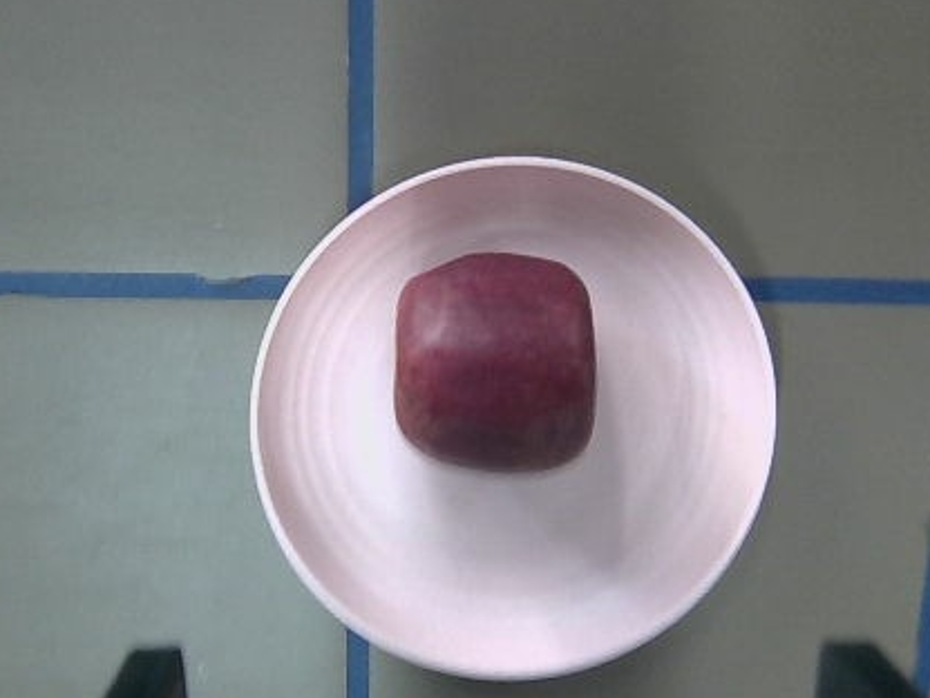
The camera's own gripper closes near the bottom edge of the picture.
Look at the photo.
Query: Nearer to the end effector: the plate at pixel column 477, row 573 or the apple? Answer in JSON.
Result: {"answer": "apple"}
